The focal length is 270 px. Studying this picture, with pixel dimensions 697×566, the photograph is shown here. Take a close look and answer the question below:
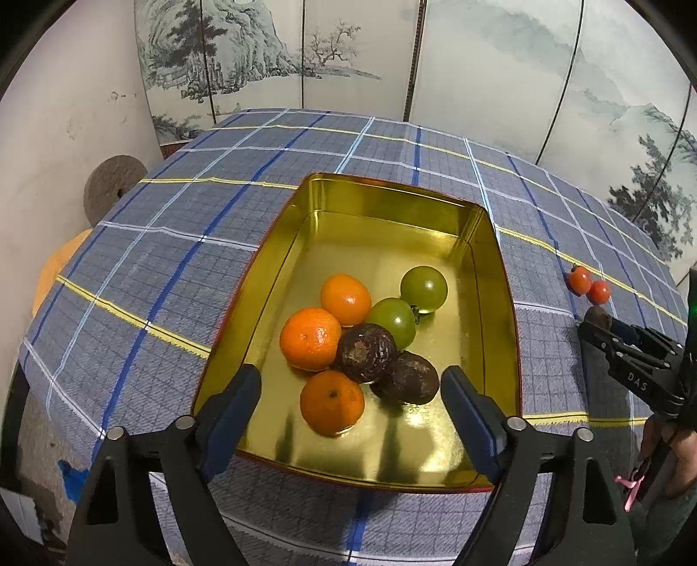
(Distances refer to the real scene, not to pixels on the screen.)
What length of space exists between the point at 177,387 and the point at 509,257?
1.108ft

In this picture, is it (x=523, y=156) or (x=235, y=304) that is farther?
(x=523, y=156)

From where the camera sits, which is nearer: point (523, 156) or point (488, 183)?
point (488, 183)

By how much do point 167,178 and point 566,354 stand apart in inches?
22.35

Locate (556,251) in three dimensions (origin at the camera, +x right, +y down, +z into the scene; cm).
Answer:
(27.5, -5.7, 27.4)

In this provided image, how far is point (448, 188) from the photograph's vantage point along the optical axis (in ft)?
1.077

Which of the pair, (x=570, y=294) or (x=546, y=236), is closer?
(x=570, y=294)

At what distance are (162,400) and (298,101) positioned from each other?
3.874ft

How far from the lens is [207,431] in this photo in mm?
65

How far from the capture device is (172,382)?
0.160 meters

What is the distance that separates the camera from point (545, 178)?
16.55 inches

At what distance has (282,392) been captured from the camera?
0.165 m

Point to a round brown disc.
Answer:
[113, 190]

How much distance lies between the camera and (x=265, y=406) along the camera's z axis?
158 millimetres

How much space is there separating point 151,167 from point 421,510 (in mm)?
1934

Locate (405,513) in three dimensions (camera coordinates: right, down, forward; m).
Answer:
(0.035, 0.136, 0.122)

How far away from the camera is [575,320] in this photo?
21.0cm

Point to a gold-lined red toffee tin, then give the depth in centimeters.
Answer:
[383,196], 24.4 centimeters

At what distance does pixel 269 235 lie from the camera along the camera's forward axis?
0.180 m

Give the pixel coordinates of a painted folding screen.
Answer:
[479,65]
